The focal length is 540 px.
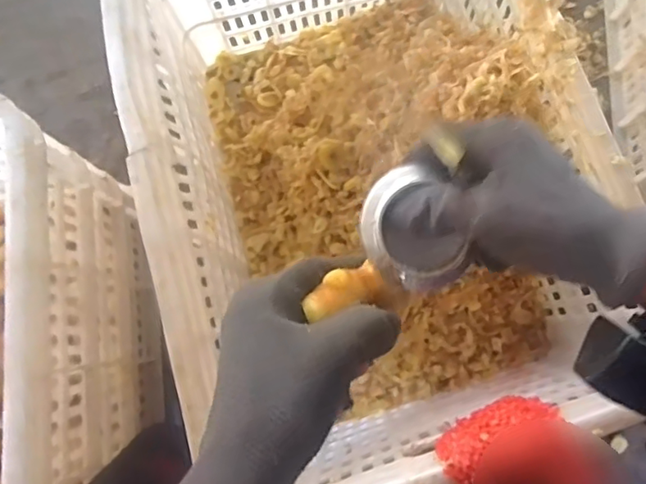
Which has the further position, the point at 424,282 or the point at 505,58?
the point at 505,58

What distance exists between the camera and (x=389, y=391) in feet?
2.059

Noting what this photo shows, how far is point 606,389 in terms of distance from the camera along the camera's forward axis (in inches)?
9.16

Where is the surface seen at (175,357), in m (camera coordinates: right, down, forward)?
(-0.099, 0.077, 0.396)

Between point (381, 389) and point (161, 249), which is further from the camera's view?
point (381, 389)

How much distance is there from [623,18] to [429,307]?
482 millimetres

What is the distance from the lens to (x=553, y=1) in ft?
1.340

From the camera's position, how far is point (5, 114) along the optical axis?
42.7 centimetres

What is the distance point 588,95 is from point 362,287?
264mm

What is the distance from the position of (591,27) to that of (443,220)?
0.631m

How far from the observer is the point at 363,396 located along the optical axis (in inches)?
25.02

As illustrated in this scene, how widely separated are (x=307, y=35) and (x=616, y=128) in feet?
1.416

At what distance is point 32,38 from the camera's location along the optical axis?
750 mm

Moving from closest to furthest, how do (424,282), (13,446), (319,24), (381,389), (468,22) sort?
(424,282), (13,446), (468,22), (381,389), (319,24)

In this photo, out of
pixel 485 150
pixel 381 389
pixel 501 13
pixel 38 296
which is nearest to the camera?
pixel 485 150

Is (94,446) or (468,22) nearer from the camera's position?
(94,446)

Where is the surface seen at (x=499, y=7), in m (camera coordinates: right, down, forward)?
(0.171, -0.227, 0.487)

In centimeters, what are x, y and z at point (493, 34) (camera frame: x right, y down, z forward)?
(17.3, -21.0, 51.2)

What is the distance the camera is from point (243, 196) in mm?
679

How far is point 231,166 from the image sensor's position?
68.1 centimetres

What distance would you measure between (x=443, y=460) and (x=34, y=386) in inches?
11.32

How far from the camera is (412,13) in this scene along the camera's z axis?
25.64 inches

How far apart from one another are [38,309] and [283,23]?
447 mm
